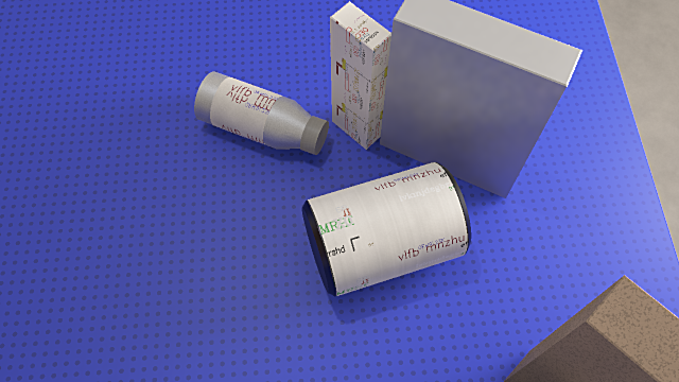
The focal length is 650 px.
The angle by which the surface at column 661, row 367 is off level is 0 degrees.
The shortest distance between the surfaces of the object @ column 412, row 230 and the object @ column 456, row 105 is 0.8 inches.
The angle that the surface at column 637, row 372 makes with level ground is 89 degrees.
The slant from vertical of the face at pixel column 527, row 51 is 90 degrees.
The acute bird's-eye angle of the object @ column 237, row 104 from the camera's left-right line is 23 degrees.
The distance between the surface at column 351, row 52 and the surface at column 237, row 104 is 4.7 inches.
